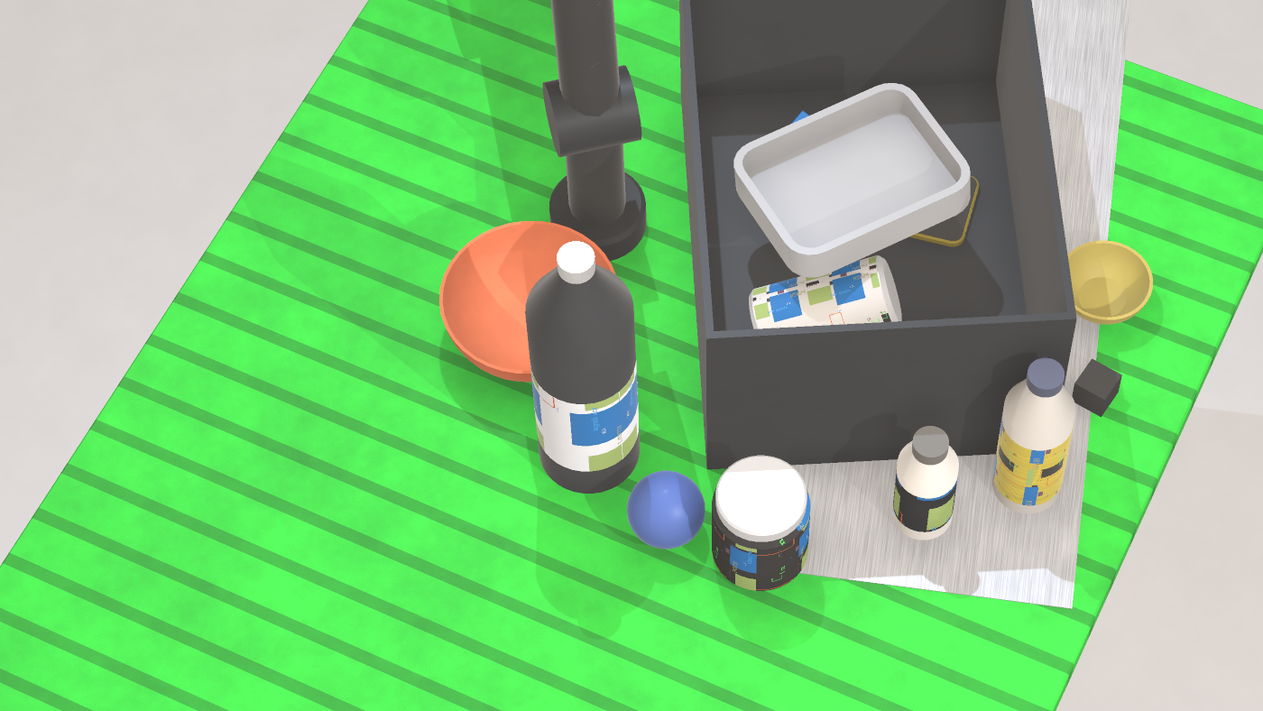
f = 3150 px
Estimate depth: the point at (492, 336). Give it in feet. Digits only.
9.2
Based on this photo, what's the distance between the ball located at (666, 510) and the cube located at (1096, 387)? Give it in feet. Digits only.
1.3
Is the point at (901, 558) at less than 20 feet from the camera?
yes
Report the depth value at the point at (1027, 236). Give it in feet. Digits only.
9.1
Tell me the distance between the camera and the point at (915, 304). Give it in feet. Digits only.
9.2
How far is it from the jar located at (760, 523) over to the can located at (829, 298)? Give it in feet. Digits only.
0.8
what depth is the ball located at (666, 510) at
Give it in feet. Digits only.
8.7
